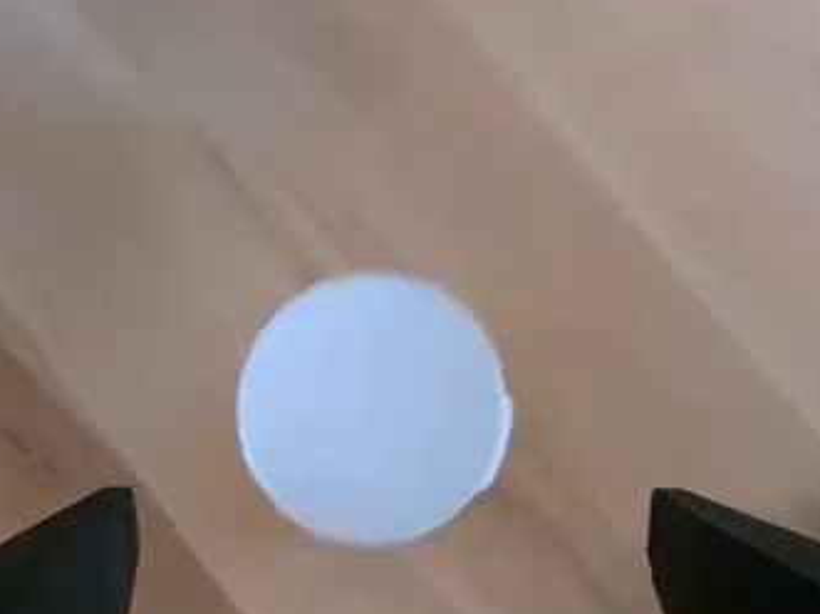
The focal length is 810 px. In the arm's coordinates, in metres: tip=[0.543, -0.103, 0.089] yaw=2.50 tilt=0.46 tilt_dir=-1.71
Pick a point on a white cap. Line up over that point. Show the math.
White cap: at (372, 399)
Where the gripper would land: (420, 502)
Error right in the picture ≈ -0.008 m
Error up in the picture ≈ 0.017 m
Picture right, in the arm's axes = (cos(yaw), sin(yaw)) = (cos(2.50), sin(2.50)) = (-0.801, 0.598)
Picture up, in the arm's axes = (-sin(yaw), cos(yaw)) = (-0.598, -0.801)
Move = error right * picture right + error up * picture up = -0.008 * (-0.801, 0.598) + 0.017 * (-0.598, -0.801) = (-0.004, -0.018) m
Target = tip + move = (0.543, -0.103) + (-0.004, -0.018) = (0.539, -0.121) m
Length of the move = sqrt((-0.004)^2 + (-0.018)^2) = 0.018 m
Lined up to begin with (within 0.02 m)? 0.018 < 0.02, so yes
